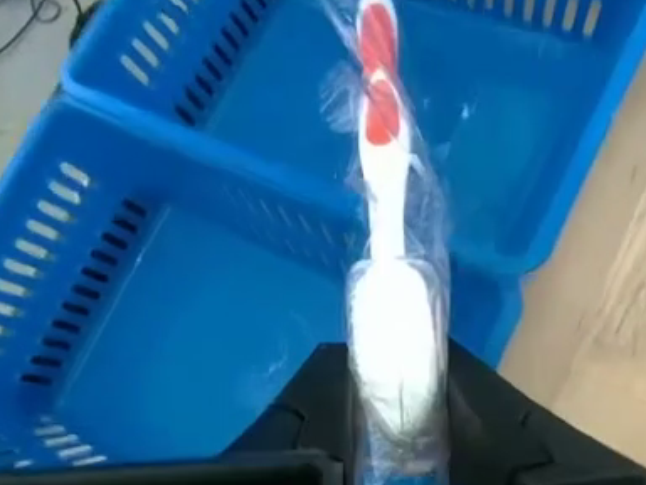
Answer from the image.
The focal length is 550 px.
1. Camera-to-surface at (162, 175) range? Give it in m.
It's about 0.185m away.
2. How far is the surface at (278, 196) from the surface at (162, 175)? Give it in m.
roughly 0.060m
3. What's the camera depth reading for the surface at (411, 2)? Give it in m.
Estimated at 0.210m.
